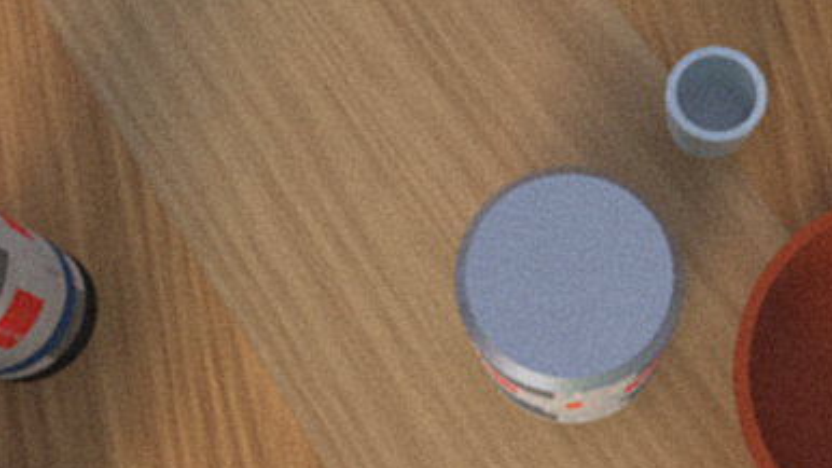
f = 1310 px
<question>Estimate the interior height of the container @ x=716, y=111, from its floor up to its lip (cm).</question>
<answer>~2.9 centimetres.</answer>
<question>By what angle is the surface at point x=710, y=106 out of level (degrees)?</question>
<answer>~0°.</answer>
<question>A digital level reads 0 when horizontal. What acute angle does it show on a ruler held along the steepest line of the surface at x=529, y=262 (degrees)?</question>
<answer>~0°.</answer>
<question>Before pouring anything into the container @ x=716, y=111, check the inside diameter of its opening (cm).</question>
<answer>~3.2 centimetres.</answer>
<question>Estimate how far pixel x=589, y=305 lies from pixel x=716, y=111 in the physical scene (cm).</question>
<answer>~15.4 centimetres.</answer>
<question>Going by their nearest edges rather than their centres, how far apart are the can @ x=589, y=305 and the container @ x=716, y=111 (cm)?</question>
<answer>~4.8 centimetres.</answer>
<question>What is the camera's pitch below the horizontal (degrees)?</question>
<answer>~75°.</answer>
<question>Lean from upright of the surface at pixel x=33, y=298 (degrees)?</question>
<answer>~0°.</answer>
